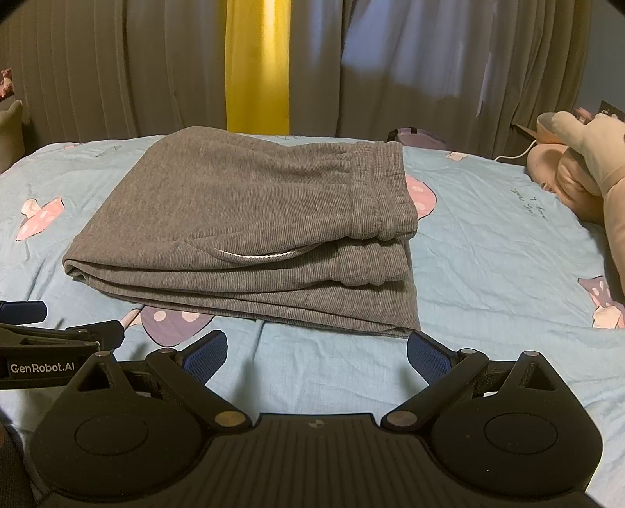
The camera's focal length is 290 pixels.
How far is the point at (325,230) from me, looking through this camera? Its depth is about 19.1 cm.
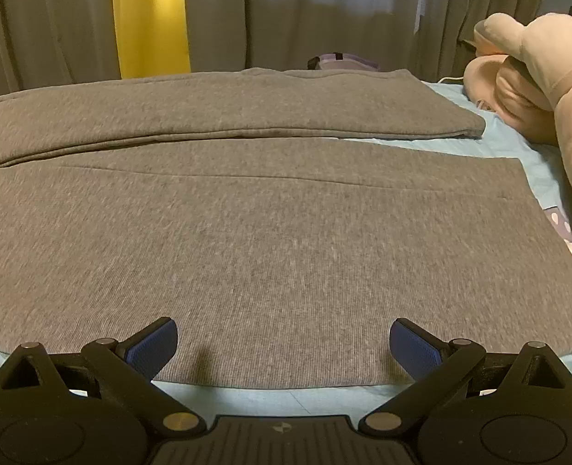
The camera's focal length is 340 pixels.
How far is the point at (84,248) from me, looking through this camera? Its depth is about 24.7 cm.
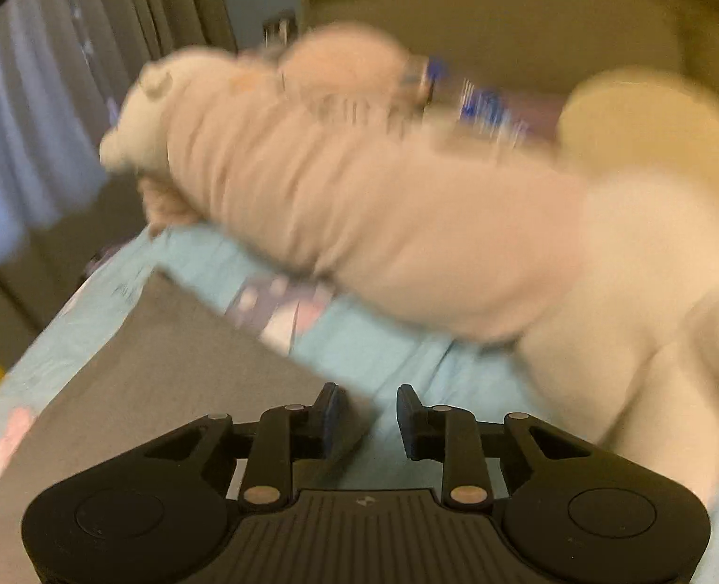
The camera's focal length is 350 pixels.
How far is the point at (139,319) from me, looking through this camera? Its depth is about 31.9 cm.
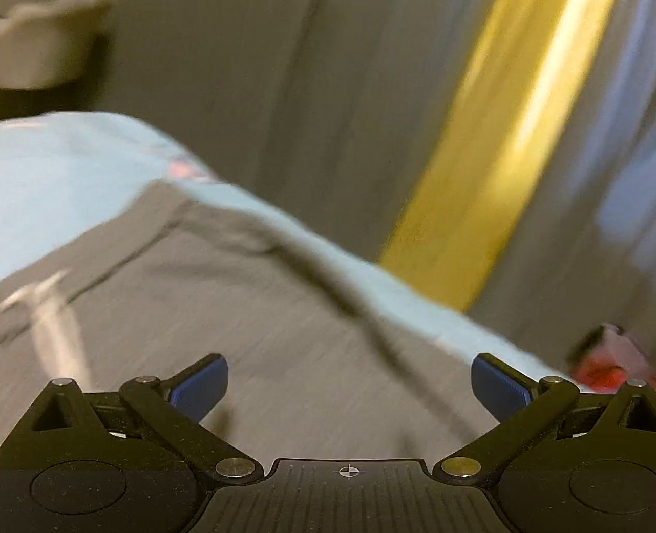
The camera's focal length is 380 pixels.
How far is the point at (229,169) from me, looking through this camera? Its depth is about 118.1 cm.
